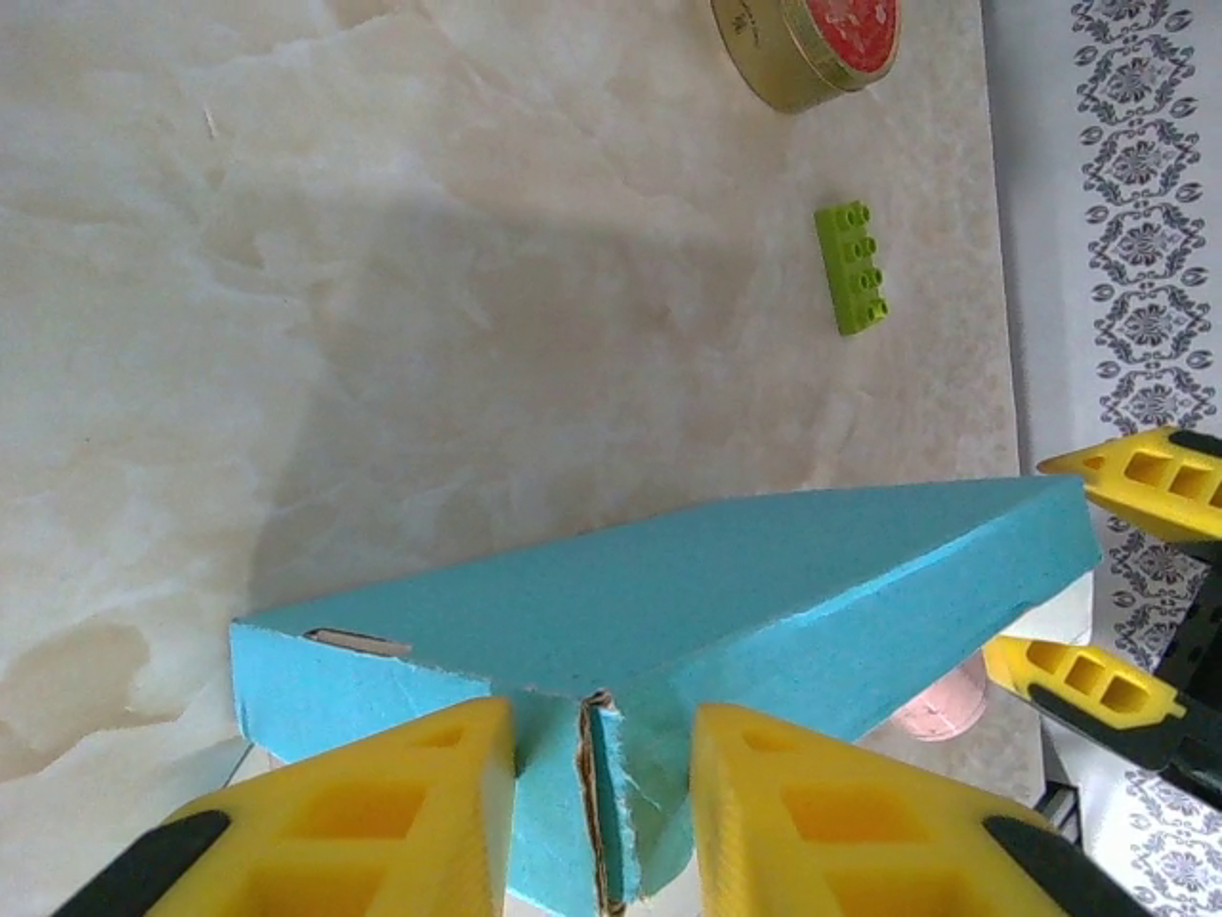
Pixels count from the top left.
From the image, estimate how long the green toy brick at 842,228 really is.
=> 6.1 centimetres.
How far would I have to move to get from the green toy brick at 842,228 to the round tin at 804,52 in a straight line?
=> 8.6 centimetres.
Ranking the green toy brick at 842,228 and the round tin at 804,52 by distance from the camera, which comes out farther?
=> The green toy brick.
